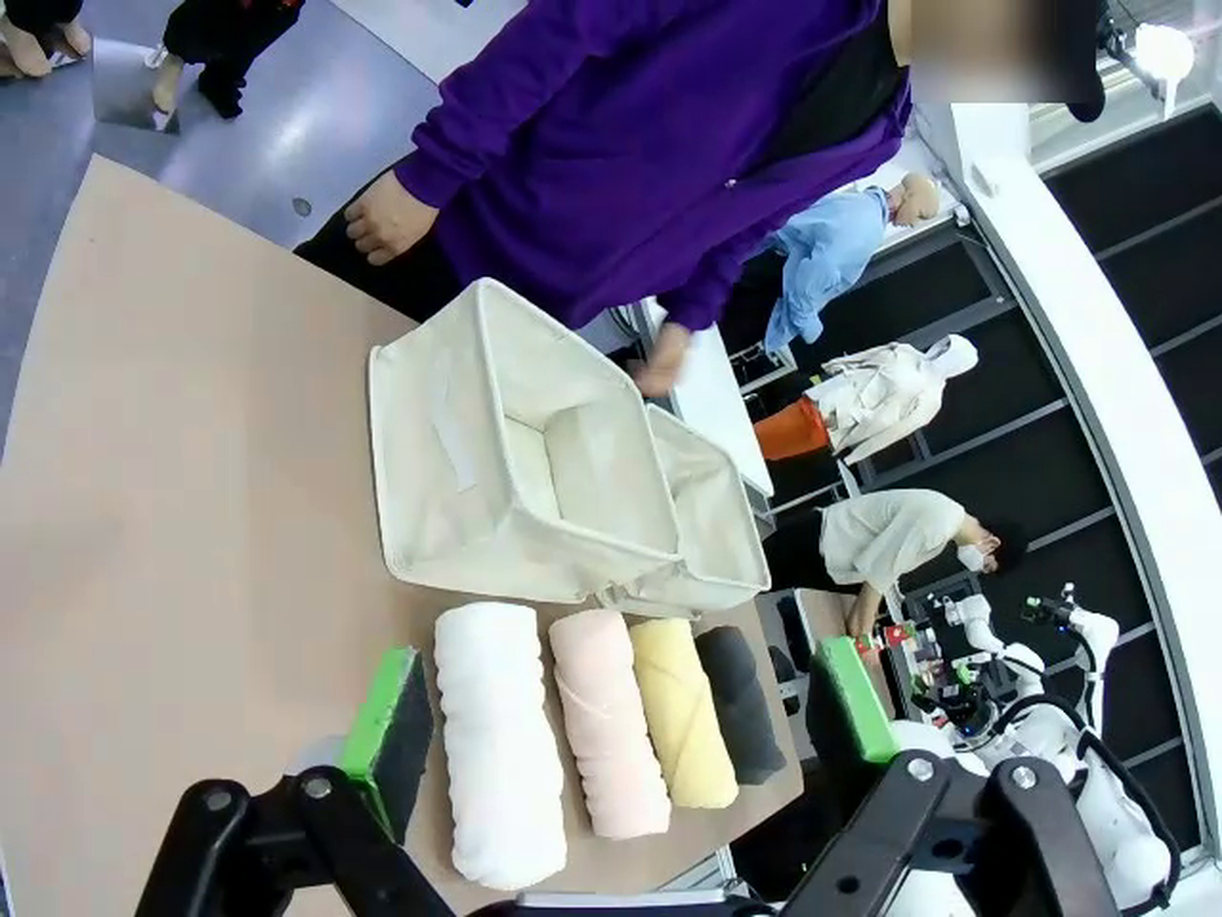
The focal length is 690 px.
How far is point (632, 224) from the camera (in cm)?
68.7
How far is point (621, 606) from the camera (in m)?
0.800
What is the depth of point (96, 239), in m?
0.362
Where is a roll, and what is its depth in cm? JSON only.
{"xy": [592, 648], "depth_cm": 61.9}
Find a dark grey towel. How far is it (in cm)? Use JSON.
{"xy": [728, 660], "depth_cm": 89.0}
